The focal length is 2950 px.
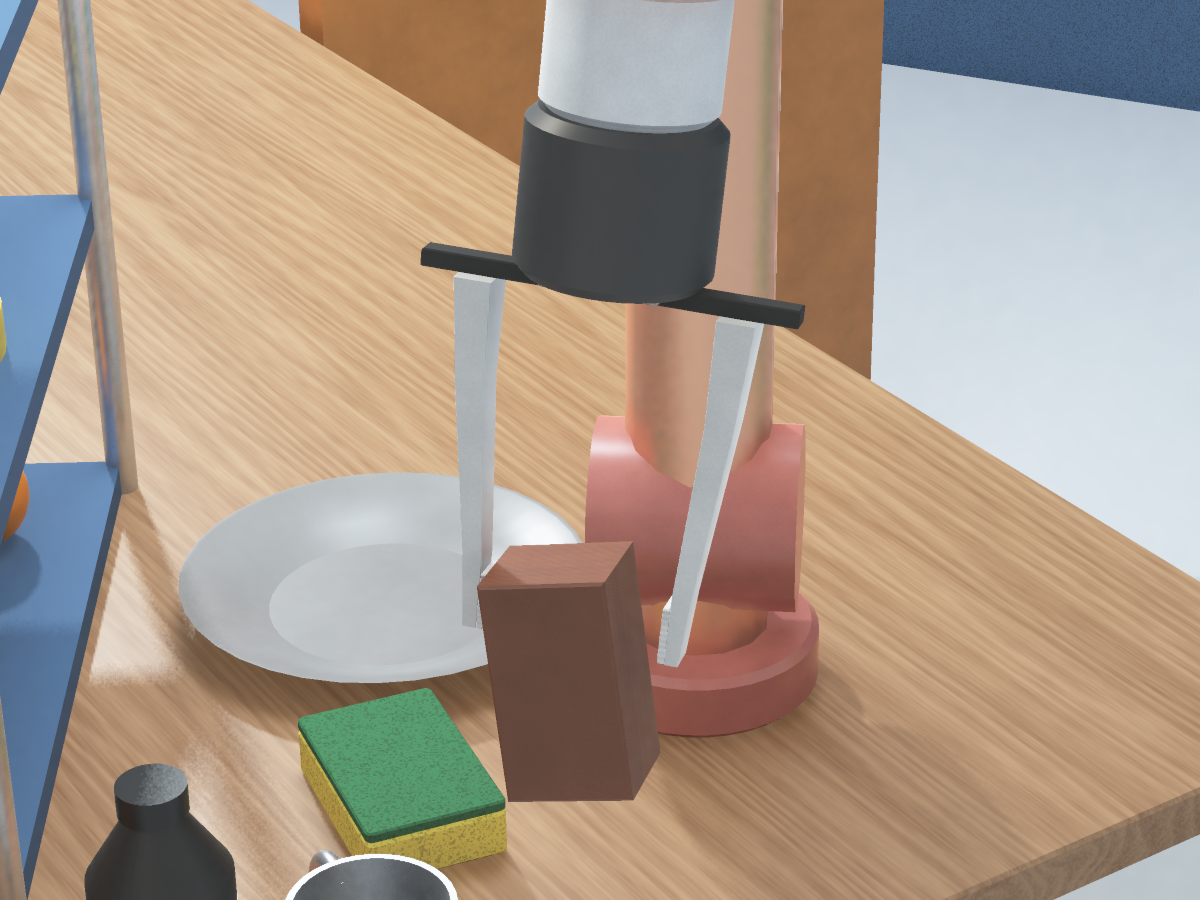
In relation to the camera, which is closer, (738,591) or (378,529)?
(738,591)

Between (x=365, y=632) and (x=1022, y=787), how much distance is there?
0.36 m

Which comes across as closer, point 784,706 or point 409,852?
point 409,852

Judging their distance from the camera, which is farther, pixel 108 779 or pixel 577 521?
pixel 577 521

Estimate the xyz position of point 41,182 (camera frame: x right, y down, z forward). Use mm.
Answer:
(-404, -194, 2136)

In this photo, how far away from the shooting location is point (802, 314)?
2.995 ft

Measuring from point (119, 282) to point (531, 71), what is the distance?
0.64m

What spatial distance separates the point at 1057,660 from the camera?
1.56m

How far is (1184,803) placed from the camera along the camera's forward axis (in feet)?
4.76

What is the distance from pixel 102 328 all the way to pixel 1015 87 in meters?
2.71

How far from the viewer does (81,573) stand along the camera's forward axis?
5.296 ft

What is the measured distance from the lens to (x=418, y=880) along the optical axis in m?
1.28

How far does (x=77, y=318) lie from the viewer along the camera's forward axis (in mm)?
1936

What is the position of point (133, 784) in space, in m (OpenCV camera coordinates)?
(-0.191, 0.137, 1.210)

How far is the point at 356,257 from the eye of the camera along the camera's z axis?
2.02m

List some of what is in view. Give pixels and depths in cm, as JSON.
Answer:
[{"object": "sponge", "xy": [403, 781], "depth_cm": 141.3}, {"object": "plate", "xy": [352, 577], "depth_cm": 163.3}]

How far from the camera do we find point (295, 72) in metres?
2.32

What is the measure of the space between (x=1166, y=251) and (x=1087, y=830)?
7.790ft
